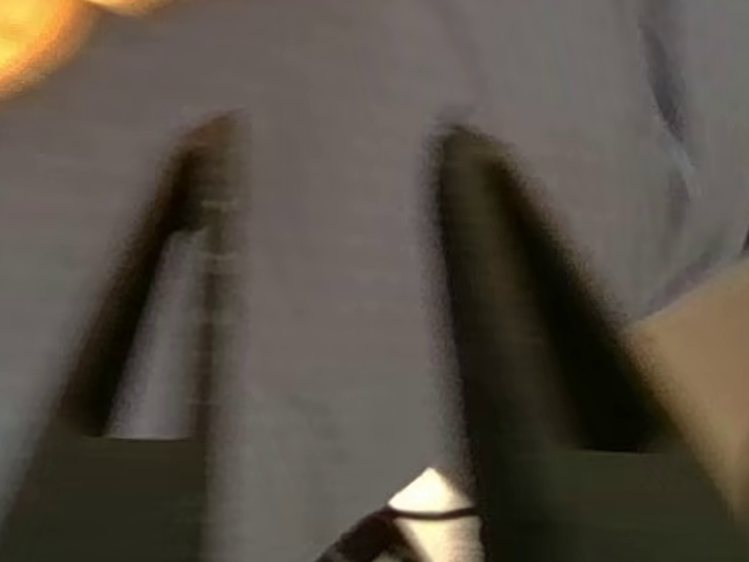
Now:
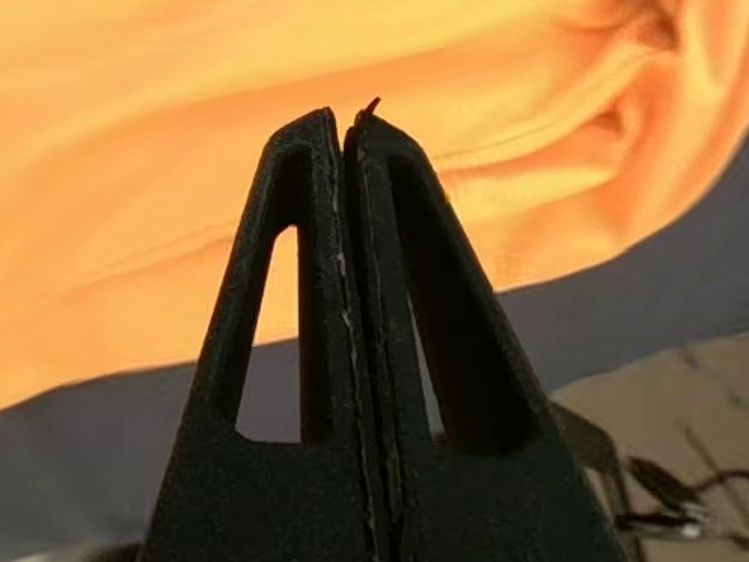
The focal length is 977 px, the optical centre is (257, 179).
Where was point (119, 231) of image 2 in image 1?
out of view
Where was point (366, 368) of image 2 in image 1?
on the gripper
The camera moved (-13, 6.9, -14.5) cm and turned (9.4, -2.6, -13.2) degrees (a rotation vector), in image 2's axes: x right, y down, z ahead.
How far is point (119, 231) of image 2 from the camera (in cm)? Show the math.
In image 1: out of view, so can't triangulate
Depth ~ 26.0 cm
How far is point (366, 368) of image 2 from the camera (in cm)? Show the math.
In image 1: it moves with the camera, so can't triangulate
Depth ~ 9.2 cm
